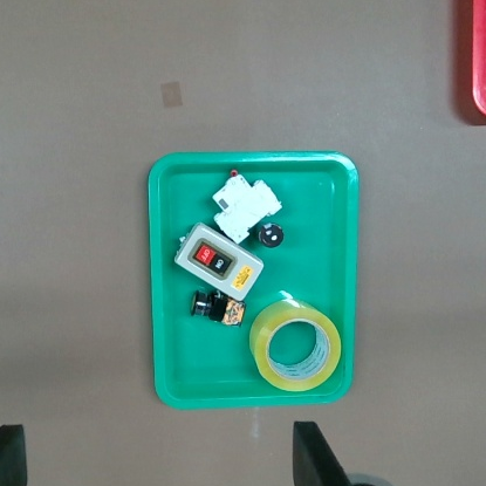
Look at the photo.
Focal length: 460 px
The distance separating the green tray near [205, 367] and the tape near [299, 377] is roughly 12.4cm.
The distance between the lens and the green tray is 61.8cm.
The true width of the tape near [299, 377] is 10.8cm.
